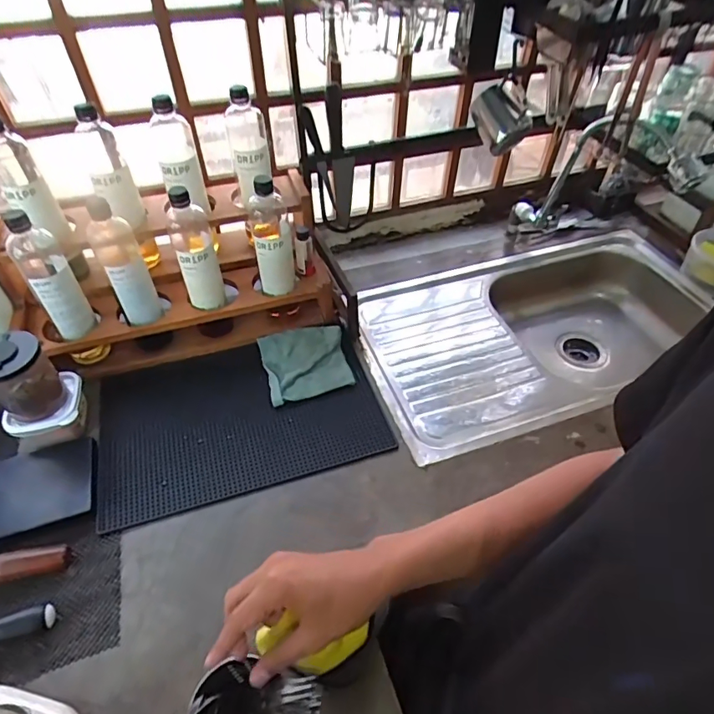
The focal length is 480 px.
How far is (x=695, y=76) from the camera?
935 millimetres

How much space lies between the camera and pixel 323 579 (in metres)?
0.408

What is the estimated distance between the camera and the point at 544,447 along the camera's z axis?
76.7 cm

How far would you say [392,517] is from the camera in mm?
682

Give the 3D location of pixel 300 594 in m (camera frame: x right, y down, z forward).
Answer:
(-0.047, 0.197, 0.398)

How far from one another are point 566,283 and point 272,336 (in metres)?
0.722

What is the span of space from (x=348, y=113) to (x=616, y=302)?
104.8cm

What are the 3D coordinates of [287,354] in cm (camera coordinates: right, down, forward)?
(-12.8, -0.5, 88.2)

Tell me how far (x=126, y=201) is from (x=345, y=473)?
1.989ft

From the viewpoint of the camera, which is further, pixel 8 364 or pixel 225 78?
pixel 225 78

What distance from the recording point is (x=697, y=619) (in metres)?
0.174

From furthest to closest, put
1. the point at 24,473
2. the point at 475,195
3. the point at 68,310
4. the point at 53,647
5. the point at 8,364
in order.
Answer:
the point at 475,195
the point at 68,310
the point at 24,473
the point at 8,364
the point at 53,647

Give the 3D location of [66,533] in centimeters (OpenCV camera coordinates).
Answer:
(-40.3, 24.5, 66.6)

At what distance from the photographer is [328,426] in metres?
0.791

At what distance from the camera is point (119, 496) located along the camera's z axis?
0.708 meters

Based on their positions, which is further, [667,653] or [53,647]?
[53,647]

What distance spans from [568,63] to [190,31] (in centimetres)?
63.3

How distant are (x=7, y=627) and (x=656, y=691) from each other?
671 mm

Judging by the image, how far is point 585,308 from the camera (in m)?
1.175

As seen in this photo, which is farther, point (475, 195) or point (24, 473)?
point (475, 195)

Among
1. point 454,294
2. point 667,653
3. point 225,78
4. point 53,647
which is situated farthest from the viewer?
point 454,294

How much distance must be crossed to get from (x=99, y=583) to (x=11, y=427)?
27.9 centimetres

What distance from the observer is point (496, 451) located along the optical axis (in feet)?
2.508
